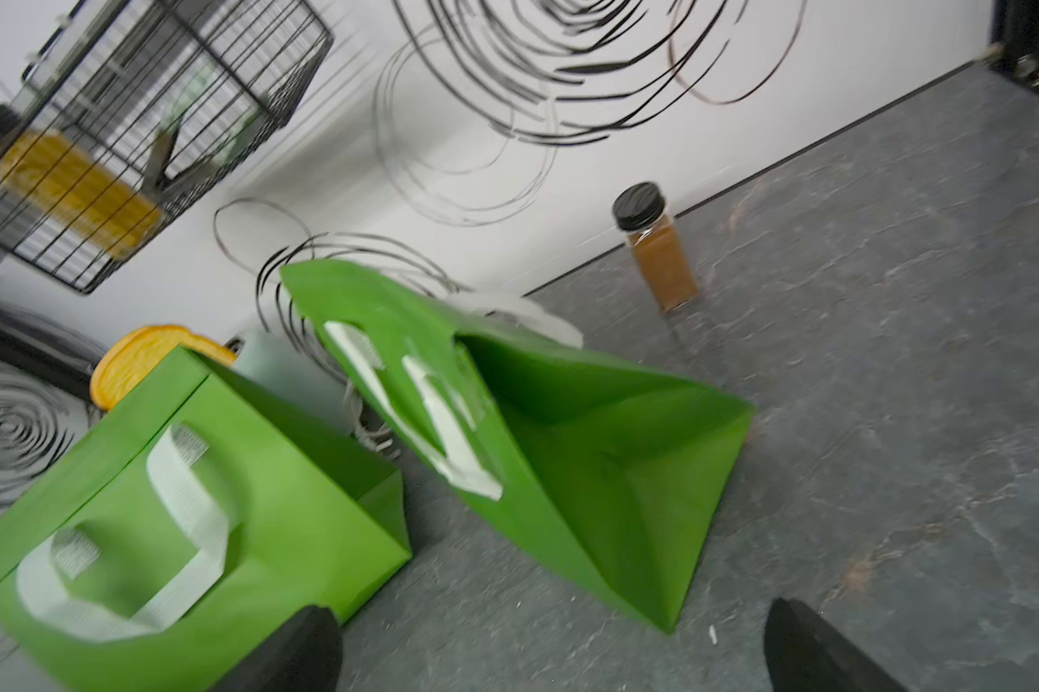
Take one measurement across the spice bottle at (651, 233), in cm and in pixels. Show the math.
Actual size ≈ 11.0 cm
Edge pixels: (629, 188), (686, 301)
Apparent size = √((686 - 629)² + (301 - 188)²) = 127 px
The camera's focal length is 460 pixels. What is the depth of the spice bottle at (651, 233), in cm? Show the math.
Distance = focal length × actual size / apparent size = 460 × 11.0 / 127 = 39.8 cm
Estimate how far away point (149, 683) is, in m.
0.351
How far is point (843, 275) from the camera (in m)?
0.358
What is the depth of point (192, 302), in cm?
65.7
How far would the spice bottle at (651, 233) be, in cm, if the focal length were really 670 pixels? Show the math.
Distance = focal length × actual size / apparent size = 670 × 11.0 / 127 = 58.0 cm
